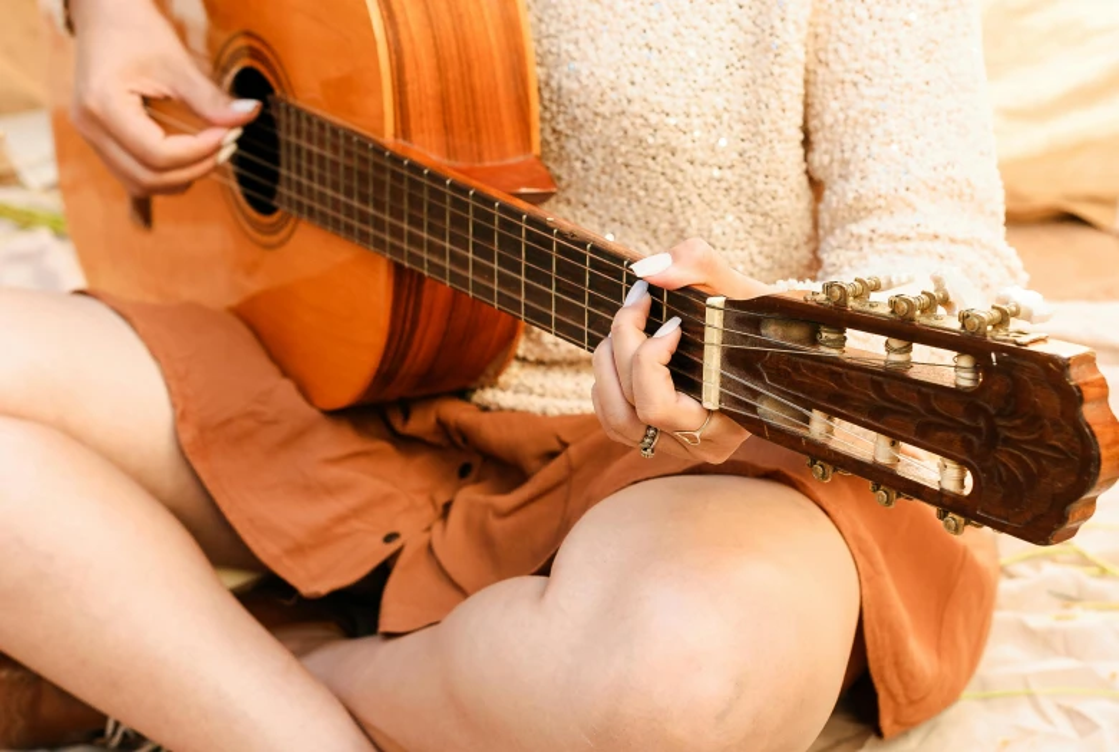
Looking at the guitar headstock and the rust orange skirt, what sits nearer the lens is the guitar headstock.
The guitar sound hole is at a depth of 121.1 centimeters.
Seen from the camera, the point at x=611, y=567 lies at a depth of 93.5 centimeters.
Measured from the camera, the point at x=565, y=395 is 114.3 centimeters away.
When the point at x=725, y=340 and the point at x=1112, y=467 are compared by camera distance, the farther is the point at x=725, y=340.
Measured in 3D, the distance from the guitar sound hole at pixel x=257, y=145 to the guitar headstock at pixel x=924, y=398 is 57.9 centimeters.
The estimated distance from the point at x=725, y=340 to the rust orange skirt at pixel x=510, y=501 is 25.0 centimeters.
